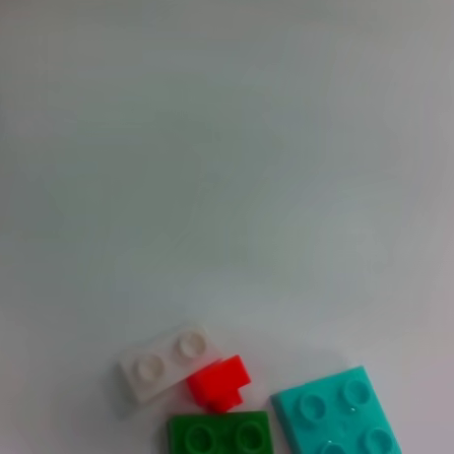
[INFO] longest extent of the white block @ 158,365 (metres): 0.029
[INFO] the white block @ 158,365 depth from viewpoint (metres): 0.194
